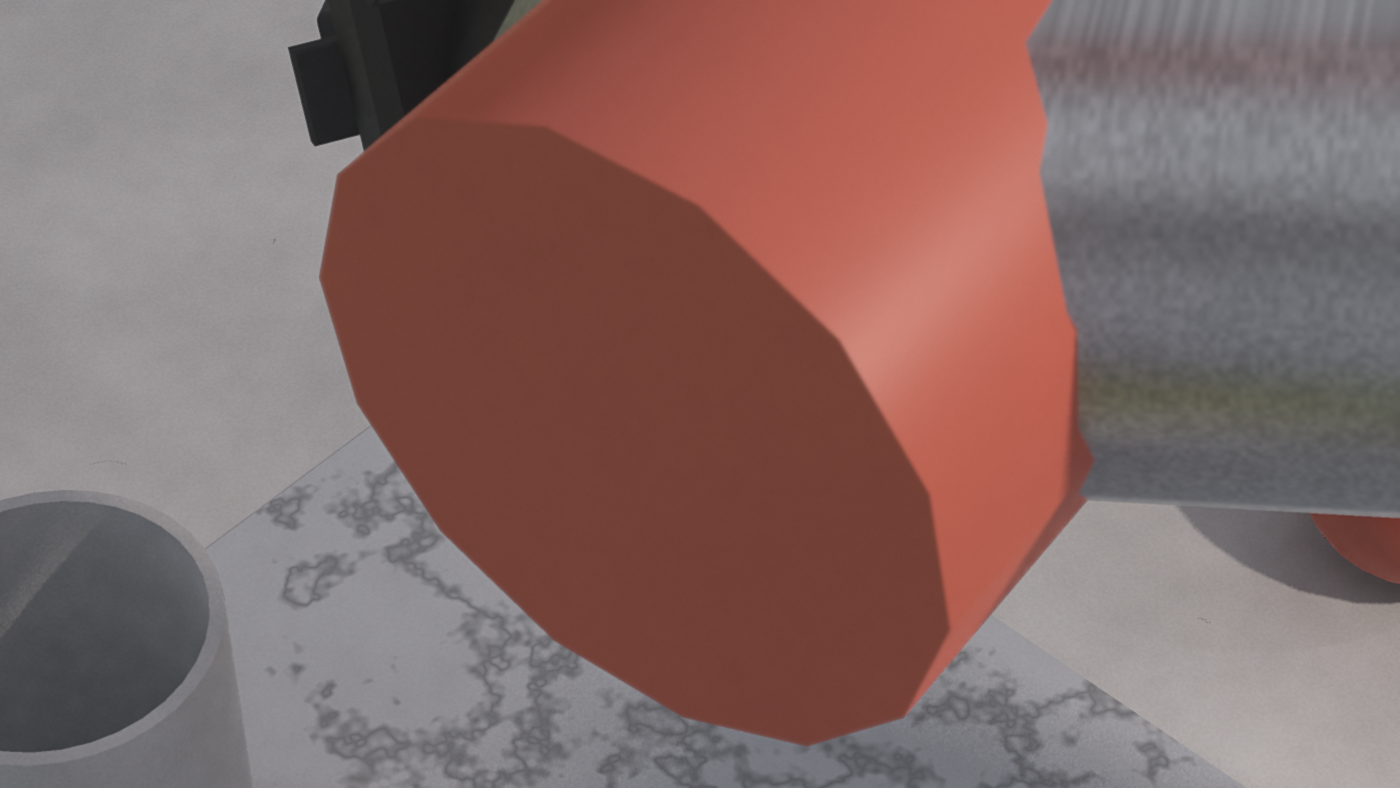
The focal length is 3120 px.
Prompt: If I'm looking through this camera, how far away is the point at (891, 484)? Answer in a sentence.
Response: It's 37.5 cm away.

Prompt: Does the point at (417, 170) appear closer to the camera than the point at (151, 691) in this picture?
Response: yes

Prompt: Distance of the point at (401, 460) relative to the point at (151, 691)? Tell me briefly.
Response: Looks like 25.3 cm.

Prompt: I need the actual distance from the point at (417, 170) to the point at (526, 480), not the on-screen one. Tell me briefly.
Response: Just about 5.1 cm.

